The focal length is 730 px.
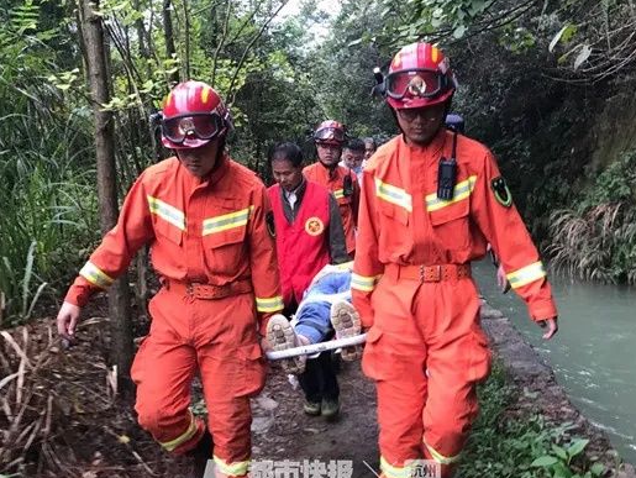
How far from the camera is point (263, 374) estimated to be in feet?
10.9

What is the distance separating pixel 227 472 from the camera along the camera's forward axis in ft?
10.6

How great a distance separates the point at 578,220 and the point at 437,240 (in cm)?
873

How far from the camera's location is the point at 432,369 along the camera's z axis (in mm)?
2993

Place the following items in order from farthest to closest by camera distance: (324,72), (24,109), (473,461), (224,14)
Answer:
(324,72), (224,14), (24,109), (473,461)

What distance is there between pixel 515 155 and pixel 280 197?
10.6m

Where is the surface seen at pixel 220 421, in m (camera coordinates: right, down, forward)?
(-0.43, 0.81, 3.22)

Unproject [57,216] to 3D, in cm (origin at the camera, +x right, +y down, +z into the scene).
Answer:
(-169, -14, 478)

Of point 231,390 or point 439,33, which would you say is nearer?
point 231,390

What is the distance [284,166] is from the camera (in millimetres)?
4654

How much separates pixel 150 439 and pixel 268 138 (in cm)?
1022

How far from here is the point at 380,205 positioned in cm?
318

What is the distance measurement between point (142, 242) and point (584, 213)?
9.45 meters

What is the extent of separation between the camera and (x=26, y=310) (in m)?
3.92

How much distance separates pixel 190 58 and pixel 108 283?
287 centimetres

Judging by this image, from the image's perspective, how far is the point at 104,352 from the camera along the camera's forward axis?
4.44 meters

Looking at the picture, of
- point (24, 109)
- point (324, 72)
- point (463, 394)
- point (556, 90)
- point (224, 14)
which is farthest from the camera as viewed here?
point (324, 72)

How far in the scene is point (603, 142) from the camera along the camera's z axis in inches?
487

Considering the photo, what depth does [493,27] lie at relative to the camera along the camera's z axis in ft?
18.6

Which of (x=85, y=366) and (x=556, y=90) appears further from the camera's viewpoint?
(x=556, y=90)

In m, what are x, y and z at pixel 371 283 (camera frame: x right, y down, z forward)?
(0.24, 0.20, 3.35)

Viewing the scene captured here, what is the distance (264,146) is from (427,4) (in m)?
9.38

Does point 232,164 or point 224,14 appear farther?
point 224,14
